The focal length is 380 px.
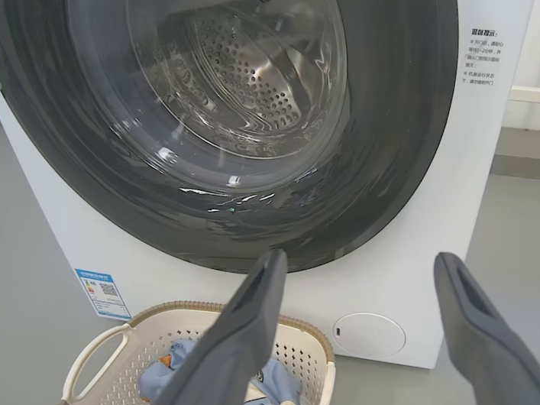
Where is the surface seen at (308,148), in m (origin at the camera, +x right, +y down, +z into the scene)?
(0.042, -0.059, 0.418)

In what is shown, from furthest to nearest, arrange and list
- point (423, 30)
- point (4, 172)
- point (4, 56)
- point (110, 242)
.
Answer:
point (4, 172) → point (110, 242) → point (4, 56) → point (423, 30)

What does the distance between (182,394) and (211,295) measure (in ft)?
1.698

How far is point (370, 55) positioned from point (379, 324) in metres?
0.355

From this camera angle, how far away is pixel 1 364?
2.152 feet

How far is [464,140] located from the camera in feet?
1.084

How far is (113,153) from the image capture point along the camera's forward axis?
17.90 inches

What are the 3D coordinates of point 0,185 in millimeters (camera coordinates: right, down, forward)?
(-724, -47, 1167)

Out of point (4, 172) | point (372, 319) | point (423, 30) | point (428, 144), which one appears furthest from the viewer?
point (4, 172)

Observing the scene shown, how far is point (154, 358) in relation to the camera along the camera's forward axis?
55.2cm

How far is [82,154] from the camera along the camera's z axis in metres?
0.457

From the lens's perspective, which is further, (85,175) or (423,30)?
(85,175)

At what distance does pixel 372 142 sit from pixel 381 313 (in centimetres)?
26.1

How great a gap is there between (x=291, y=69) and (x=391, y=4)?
0.156 metres

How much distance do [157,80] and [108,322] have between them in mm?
441

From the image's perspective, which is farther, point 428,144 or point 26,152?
point 26,152

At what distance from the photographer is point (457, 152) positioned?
338mm

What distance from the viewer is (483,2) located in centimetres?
26.9

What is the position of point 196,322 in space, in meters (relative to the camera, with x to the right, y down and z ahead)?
(-0.098, 0.166, 0.550)

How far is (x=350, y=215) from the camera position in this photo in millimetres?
370

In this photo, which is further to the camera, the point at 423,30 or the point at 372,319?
the point at 372,319

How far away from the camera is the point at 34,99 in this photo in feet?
1.439

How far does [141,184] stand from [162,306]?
0.180 m
